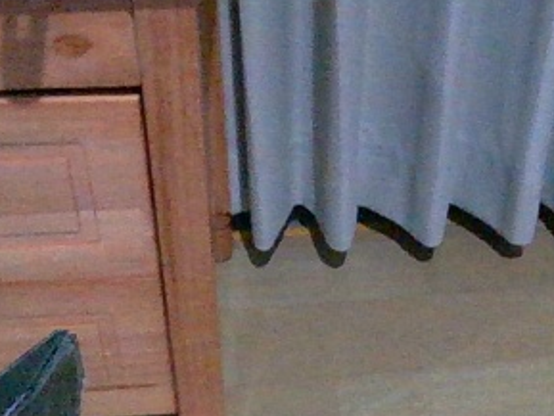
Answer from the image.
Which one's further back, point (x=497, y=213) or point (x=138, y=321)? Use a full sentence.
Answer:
Of point (x=497, y=213) and point (x=138, y=321), the more distant from the viewpoint is point (x=497, y=213).
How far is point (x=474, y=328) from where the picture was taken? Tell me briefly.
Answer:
The distance between the lens and point (x=474, y=328) is 96.3 centimetres.
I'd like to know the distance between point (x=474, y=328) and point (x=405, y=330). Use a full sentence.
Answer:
Point (x=405, y=330) lies at a distance from point (x=474, y=328) of about 8.8 centimetres.
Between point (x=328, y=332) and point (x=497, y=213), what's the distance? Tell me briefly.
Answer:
Point (x=328, y=332) and point (x=497, y=213) sit about 26.7 centimetres from each other.
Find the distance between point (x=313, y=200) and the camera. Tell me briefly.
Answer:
The camera is separated from point (x=313, y=200) by 96.4 centimetres.
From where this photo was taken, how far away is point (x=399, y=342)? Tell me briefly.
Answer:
Judging by eye, point (x=399, y=342) is 94.8 centimetres from the camera.
